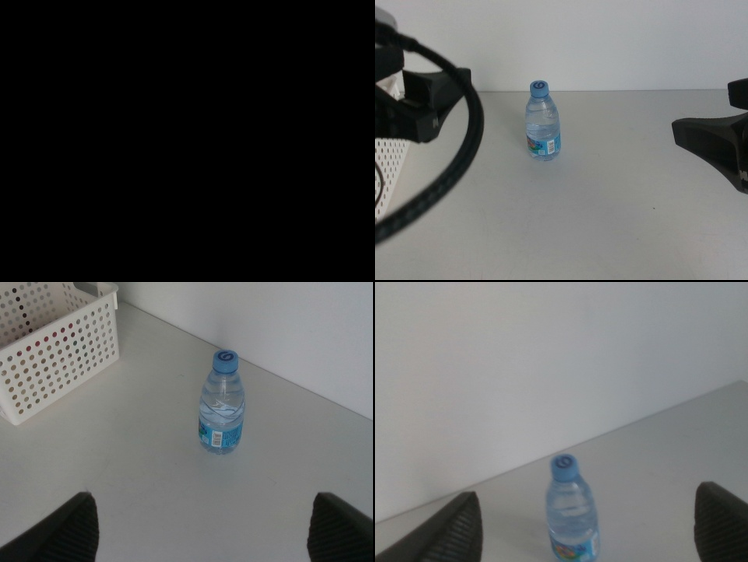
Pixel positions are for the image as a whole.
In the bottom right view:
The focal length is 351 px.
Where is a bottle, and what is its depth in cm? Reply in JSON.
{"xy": [573, 514], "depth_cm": 40.1}
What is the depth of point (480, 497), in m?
0.59
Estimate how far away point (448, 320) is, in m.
0.45
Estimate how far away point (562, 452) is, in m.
0.66
